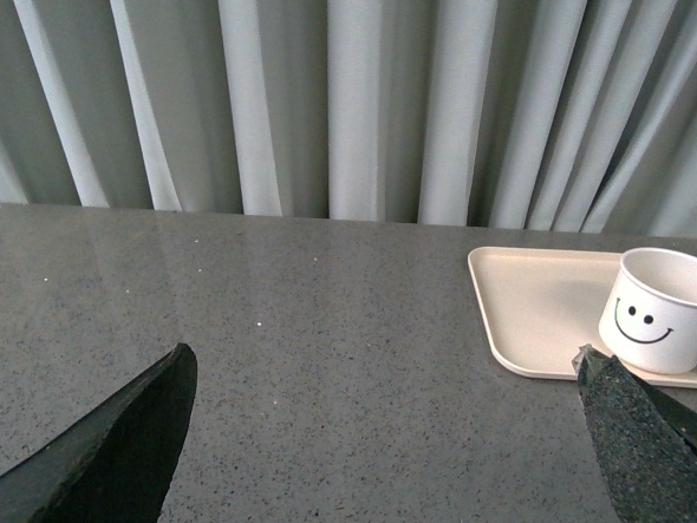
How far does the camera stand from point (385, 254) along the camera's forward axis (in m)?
0.616

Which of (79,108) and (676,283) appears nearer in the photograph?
(676,283)

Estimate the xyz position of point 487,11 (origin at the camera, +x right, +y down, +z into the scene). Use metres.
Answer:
(0.155, -0.279, 0.525)

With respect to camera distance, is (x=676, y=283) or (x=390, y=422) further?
(x=676, y=283)

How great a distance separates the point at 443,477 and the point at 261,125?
471 mm

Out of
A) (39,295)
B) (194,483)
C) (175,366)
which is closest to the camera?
(175,366)

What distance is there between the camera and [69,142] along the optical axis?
2.150ft

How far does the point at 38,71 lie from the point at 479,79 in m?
0.558

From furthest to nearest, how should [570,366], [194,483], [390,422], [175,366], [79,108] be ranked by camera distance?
[79,108], [570,366], [390,422], [194,483], [175,366]

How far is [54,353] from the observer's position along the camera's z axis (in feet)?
1.453

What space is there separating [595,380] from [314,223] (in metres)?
0.611

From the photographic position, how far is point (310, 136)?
668 mm

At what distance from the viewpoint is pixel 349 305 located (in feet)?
1.695

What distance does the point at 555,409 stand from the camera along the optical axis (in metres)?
0.395

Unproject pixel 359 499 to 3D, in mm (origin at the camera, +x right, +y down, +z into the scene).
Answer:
(8, 164, 322)

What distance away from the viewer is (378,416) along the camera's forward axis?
38.4 centimetres

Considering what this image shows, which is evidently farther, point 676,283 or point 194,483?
point 676,283

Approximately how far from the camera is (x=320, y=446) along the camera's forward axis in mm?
357

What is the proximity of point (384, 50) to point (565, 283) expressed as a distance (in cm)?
35.0

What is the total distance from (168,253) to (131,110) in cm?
21.4

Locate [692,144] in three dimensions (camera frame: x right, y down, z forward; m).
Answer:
(0.440, -0.150, 0.605)

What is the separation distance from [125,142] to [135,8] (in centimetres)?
20.5

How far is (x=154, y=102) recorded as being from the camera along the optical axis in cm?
59.4
